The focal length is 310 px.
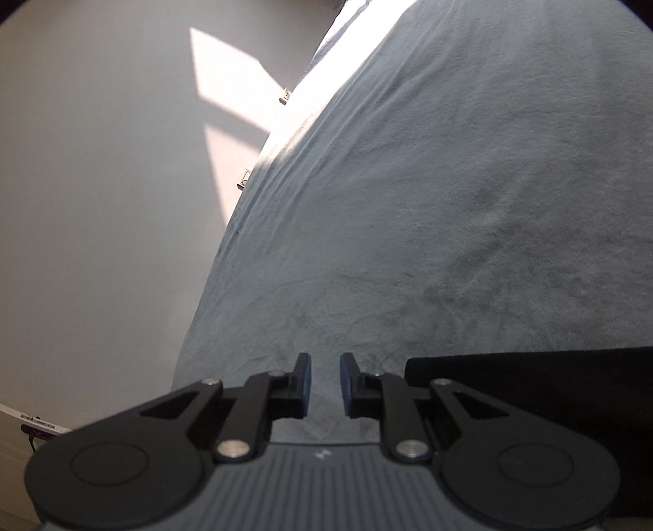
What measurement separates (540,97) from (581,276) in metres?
0.178

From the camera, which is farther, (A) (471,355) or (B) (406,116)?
(B) (406,116)

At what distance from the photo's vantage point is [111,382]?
1124mm

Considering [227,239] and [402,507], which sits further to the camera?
[227,239]

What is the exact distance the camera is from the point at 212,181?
1.235 m

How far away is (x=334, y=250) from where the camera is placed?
14.75 inches

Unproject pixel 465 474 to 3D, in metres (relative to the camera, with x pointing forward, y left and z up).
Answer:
(0.048, -0.029, -0.038)

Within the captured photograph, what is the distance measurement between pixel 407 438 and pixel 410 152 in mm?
324

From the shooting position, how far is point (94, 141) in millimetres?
901

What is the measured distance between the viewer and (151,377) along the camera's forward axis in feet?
4.042

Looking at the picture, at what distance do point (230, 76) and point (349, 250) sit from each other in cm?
133.3

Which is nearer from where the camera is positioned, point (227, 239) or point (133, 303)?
point (227, 239)

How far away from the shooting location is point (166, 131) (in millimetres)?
1068

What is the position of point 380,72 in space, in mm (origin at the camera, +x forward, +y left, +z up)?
(420, -100, 367)

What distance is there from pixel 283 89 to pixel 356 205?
52.35 inches

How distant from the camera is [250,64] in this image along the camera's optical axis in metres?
1.183

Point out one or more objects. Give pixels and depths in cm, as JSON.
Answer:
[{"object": "pale wall", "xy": [89, 183], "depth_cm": 93.6}]

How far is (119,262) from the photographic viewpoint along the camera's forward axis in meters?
1.079
